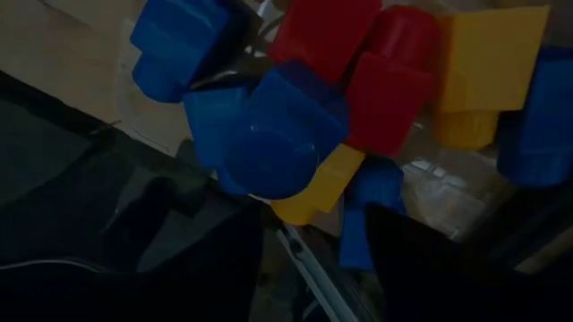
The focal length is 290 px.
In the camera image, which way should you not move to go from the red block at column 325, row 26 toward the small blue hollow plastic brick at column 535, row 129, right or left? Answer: left
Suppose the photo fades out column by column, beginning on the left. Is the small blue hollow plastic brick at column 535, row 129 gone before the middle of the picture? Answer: no
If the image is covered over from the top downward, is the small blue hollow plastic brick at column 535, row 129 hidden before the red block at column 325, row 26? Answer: no
